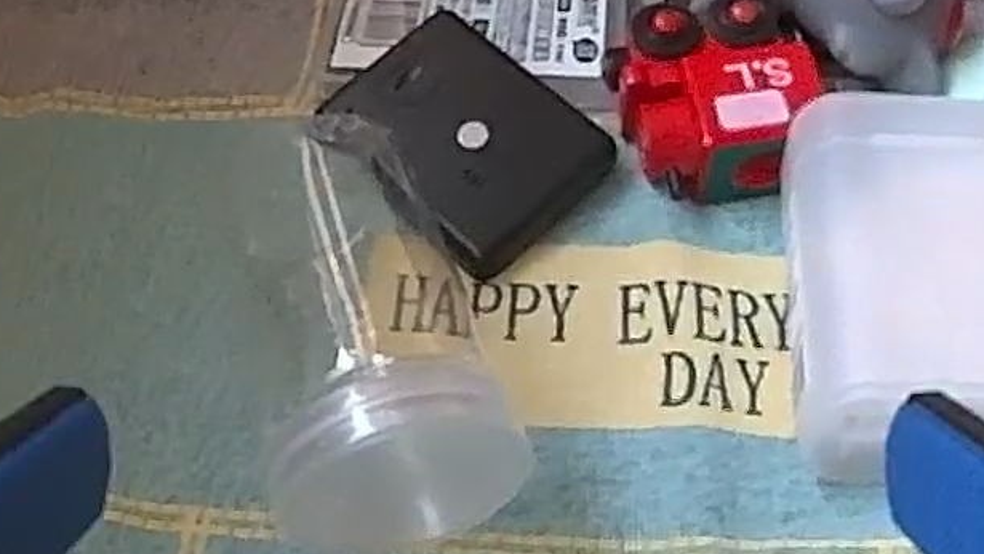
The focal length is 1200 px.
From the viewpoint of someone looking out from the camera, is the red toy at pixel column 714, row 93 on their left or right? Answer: Right.
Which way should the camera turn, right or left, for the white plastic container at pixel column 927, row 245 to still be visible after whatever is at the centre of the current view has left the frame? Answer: Right.
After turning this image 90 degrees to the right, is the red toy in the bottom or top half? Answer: Bottom.
